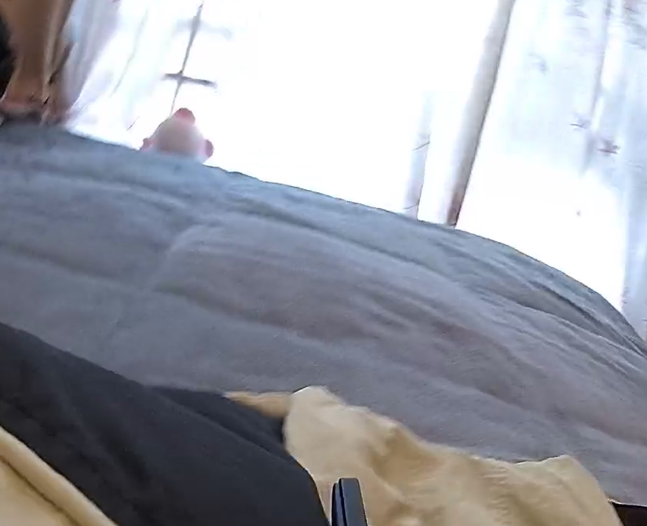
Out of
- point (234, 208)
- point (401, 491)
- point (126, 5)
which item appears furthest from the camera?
point (126, 5)

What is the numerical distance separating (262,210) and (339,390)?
19.47 inches

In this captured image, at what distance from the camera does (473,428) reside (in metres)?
0.394

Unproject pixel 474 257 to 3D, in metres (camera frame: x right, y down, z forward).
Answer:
(0.311, -0.019, 0.971)

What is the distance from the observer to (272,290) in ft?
1.717

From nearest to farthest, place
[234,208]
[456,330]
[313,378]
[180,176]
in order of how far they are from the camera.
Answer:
[313,378] < [456,330] < [234,208] < [180,176]

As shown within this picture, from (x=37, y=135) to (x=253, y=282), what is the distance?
2.759 ft

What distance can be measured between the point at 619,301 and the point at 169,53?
4.545 feet

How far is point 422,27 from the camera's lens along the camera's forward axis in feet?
3.537

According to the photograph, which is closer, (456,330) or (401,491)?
(401,491)

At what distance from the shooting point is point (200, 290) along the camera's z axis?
48.9 centimetres

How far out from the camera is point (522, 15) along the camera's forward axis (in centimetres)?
100.4

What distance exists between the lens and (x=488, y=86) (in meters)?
1.070

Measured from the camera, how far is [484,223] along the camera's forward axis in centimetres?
120.8

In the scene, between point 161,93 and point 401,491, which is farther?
point 161,93

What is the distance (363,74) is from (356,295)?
770 mm

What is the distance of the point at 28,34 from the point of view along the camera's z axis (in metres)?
1.011

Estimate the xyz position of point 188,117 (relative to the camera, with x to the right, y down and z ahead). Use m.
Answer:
(-0.345, -0.396, 1.202)

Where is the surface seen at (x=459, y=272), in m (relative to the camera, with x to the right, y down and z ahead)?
(0.249, 0.012, 0.865)

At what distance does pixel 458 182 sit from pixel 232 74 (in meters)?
0.640

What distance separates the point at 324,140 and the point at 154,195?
577 millimetres

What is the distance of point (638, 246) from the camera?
1.113 m

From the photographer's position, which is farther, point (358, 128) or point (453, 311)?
point (358, 128)
